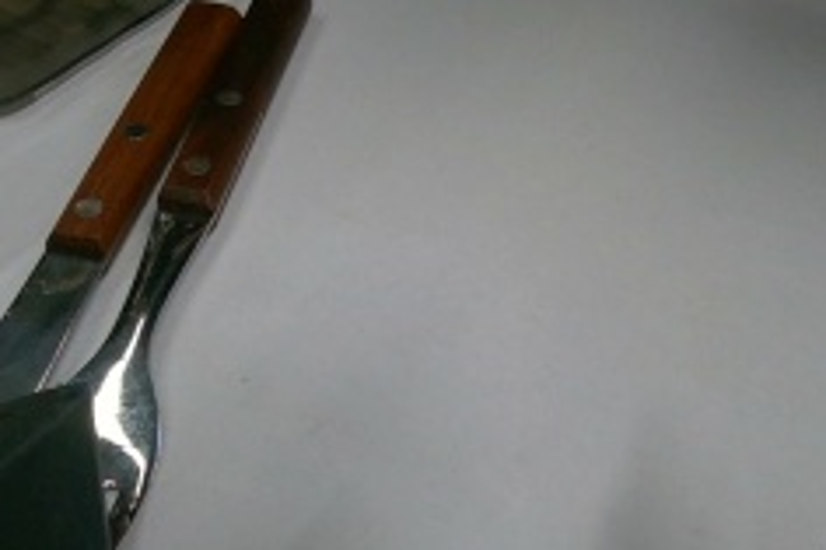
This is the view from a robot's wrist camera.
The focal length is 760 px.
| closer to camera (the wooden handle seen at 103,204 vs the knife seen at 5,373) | The knife. |
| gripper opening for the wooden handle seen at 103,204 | 1.5 centimetres. |
